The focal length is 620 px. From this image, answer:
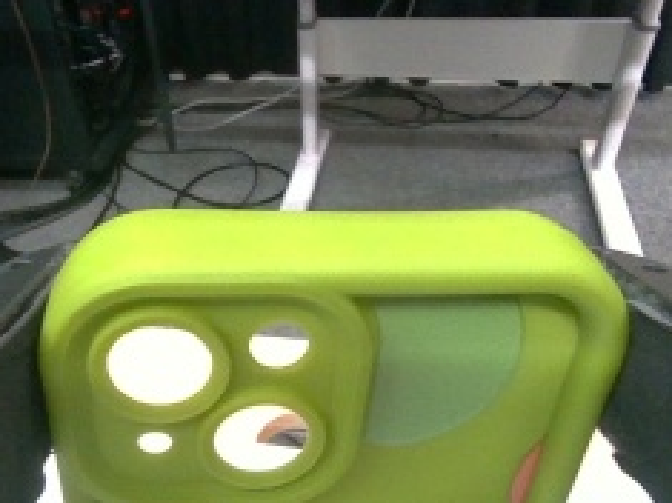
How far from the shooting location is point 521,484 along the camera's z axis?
92 millimetres

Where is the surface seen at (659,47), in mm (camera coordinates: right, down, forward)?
(945, -605, 1947)

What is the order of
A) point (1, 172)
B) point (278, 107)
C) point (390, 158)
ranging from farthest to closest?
point (278, 107), point (390, 158), point (1, 172)

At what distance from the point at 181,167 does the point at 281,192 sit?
32.4 cm

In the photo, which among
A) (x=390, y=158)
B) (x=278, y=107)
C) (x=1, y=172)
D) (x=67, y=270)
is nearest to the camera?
(x=67, y=270)

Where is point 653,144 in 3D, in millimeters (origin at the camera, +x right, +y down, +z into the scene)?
(858, -294, 1803)

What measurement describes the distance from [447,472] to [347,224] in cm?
3.8

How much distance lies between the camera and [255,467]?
0.267ft

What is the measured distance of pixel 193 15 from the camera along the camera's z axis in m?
2.00

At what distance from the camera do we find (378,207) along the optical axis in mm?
1605

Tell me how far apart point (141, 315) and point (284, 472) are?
29 mm

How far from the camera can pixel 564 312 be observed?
82 mm

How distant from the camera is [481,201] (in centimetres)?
162.0

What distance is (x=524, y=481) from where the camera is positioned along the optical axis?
0.09m

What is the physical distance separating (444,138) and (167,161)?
806 mm

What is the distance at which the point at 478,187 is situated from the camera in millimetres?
1661

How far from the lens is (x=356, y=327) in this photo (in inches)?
2.96

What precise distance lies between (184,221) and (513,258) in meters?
0.04

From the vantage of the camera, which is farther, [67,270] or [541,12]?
[541,12]

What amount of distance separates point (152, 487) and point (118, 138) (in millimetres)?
1780

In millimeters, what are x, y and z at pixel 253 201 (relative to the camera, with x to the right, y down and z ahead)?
(-221, -132, 1622)

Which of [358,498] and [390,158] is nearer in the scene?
[358,498]

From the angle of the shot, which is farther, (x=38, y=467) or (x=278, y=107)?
(x=278, y=107)
